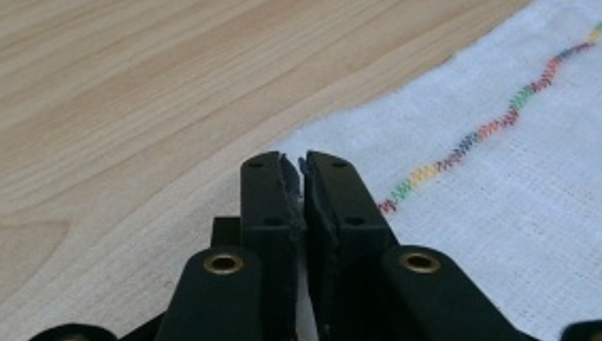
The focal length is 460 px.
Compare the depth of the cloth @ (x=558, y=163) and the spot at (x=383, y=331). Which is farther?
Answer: the cloth @ (x=558, y=163)
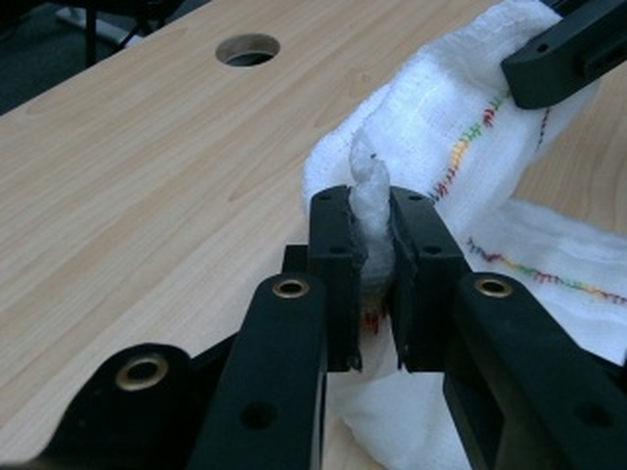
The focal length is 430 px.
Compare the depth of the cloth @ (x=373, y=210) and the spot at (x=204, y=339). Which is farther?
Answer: the spot at (x=204, y=339)
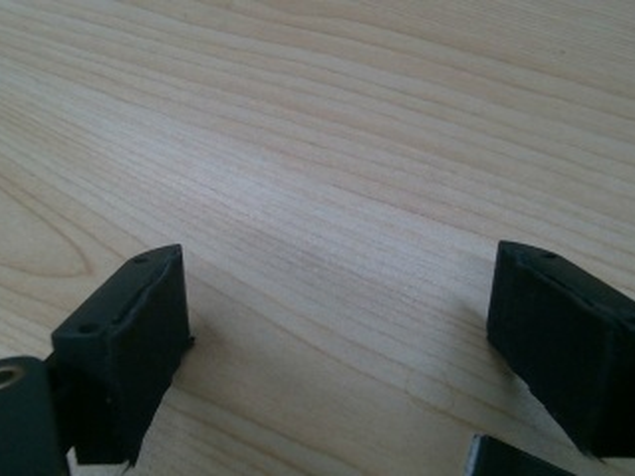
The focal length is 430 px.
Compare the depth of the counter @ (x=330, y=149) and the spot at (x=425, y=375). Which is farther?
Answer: the counter @ (x=330, y=149)
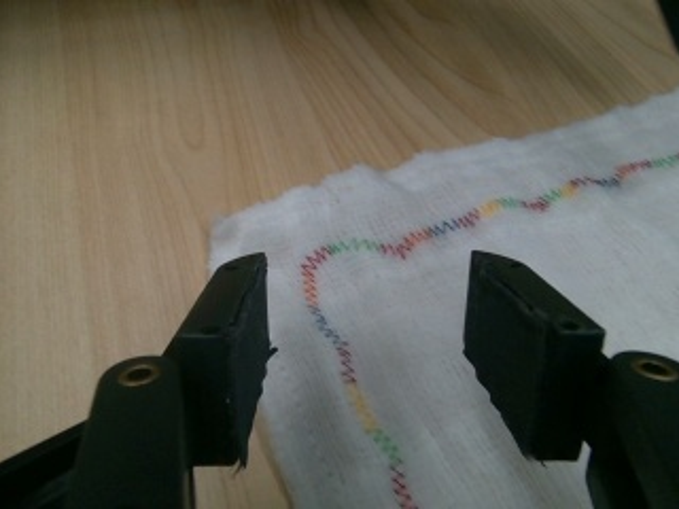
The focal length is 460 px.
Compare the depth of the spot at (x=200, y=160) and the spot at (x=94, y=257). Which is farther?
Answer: the spot at (x=200, y=160)
